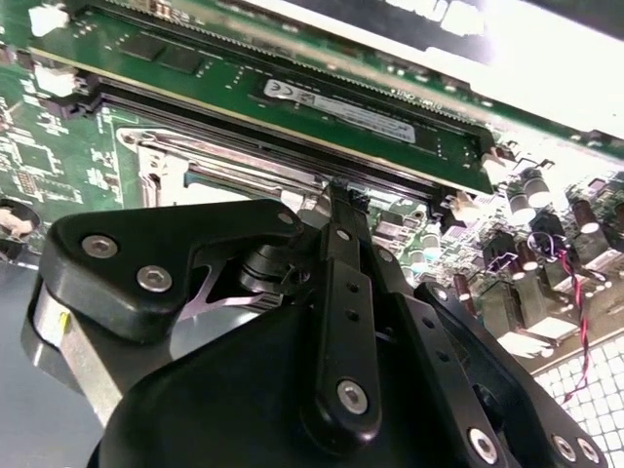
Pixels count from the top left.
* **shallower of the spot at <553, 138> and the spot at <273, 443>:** the spot at <273, 443>
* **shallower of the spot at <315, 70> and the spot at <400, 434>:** the spot at <400, 434>
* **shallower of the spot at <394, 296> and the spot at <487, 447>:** the spot at <487, 447>
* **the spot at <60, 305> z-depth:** 71 mm
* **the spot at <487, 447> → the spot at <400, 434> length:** 14 mm
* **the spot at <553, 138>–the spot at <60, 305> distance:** 152 mm
